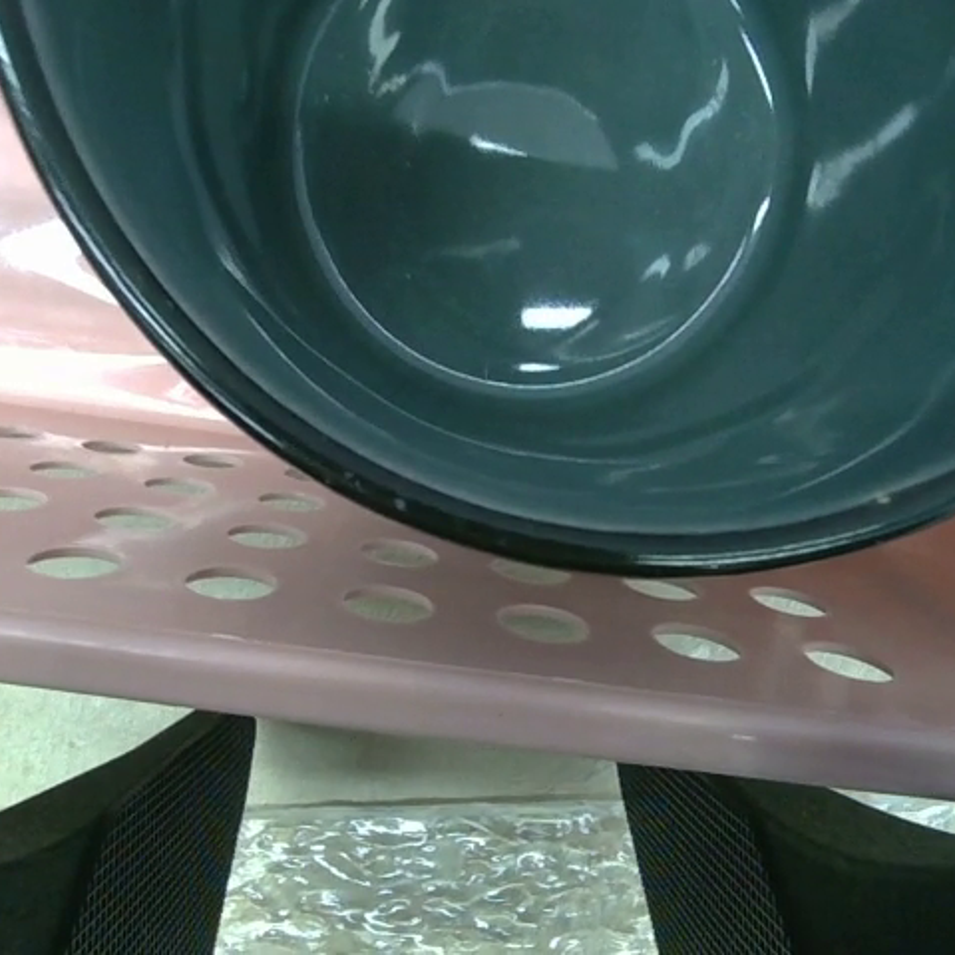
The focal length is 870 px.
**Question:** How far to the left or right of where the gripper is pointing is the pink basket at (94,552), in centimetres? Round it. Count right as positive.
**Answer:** -3

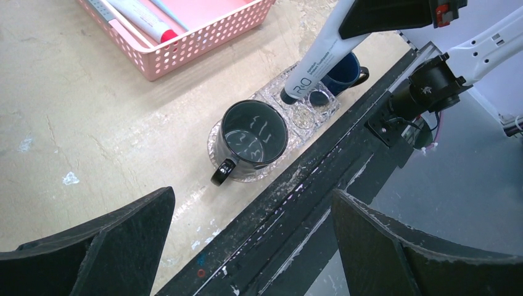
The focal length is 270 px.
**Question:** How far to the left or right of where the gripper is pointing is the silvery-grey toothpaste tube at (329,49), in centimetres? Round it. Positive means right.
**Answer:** 8

